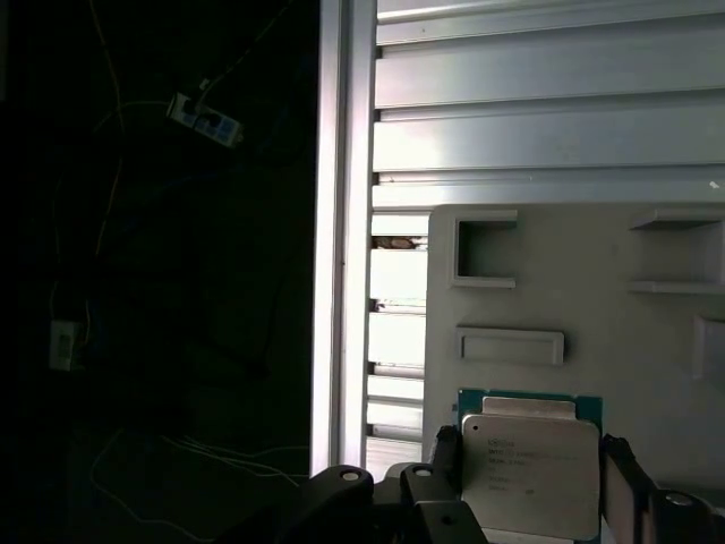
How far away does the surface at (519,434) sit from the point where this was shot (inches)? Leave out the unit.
5.6
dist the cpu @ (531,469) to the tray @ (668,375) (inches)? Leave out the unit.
5.6
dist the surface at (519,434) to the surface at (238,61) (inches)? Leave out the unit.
50.6
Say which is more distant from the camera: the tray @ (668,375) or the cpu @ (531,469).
tray
